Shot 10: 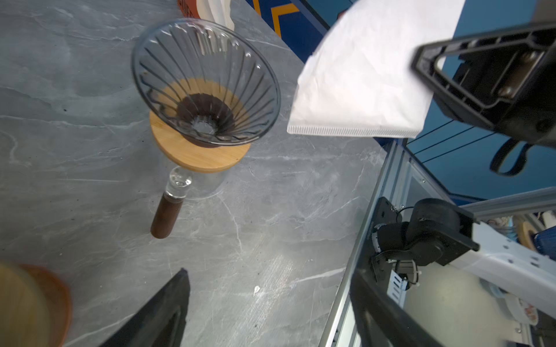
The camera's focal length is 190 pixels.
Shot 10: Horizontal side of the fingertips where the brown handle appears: left
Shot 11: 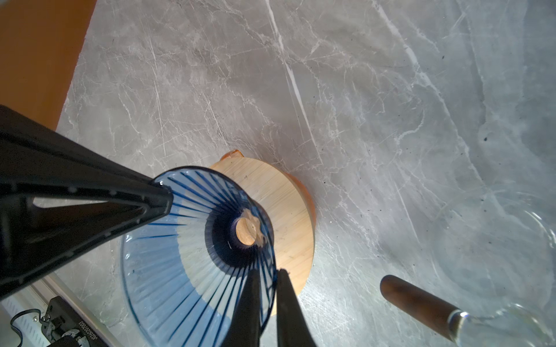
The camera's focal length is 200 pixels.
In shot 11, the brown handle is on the right.
